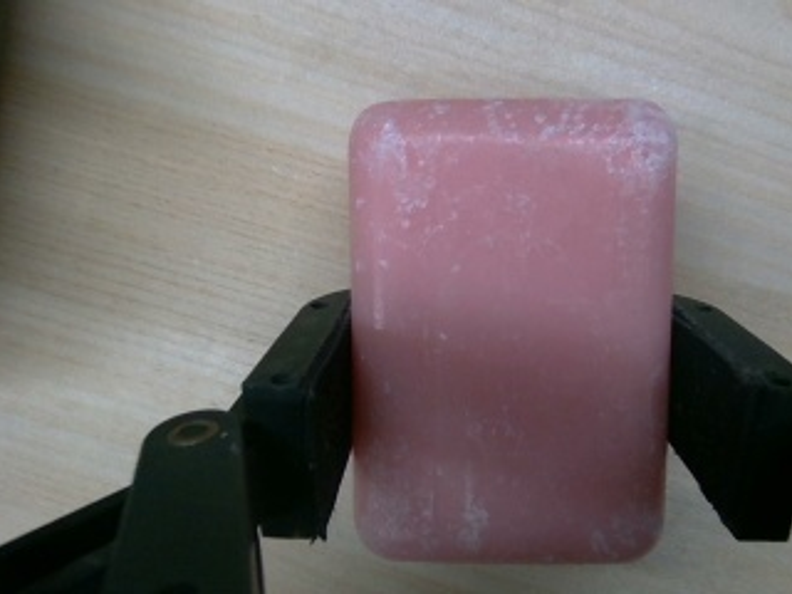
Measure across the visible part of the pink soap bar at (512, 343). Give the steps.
Actual size ≈ 6.0 cm
Opposite edges: (512, 102), (512, 560)
Size in the image = 560 - 102 = 458 px
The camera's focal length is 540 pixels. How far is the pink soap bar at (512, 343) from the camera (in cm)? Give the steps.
Distance from the camera = focal length × actual size / size in the image = 540 × 6.0 / 458 = 7.1 cm
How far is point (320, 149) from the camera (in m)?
0.112
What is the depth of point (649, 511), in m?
0.073
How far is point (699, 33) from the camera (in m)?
0.108
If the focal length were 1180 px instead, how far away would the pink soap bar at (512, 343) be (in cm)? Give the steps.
Distance from the camera = focal length × actual size / size in the image = 1180 × 6.0 / 458 = 15.5 cm
